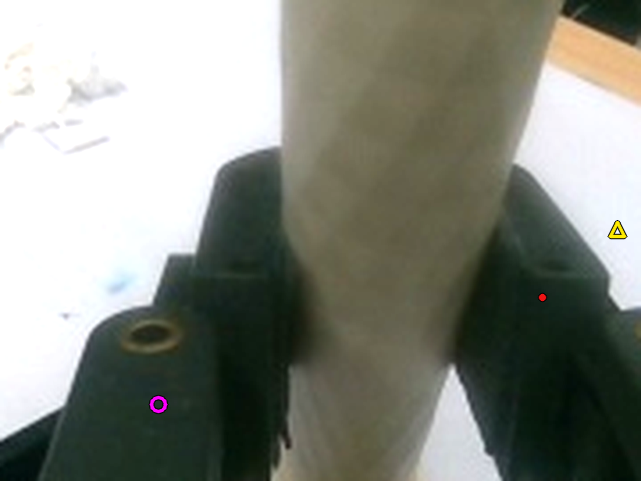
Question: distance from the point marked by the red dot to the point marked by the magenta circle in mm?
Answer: 39 millimeters.

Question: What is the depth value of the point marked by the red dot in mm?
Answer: 78 millimeters.

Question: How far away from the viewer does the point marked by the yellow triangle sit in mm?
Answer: 342 millimeters.

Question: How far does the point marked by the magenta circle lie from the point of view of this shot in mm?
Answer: 63 millimeters.

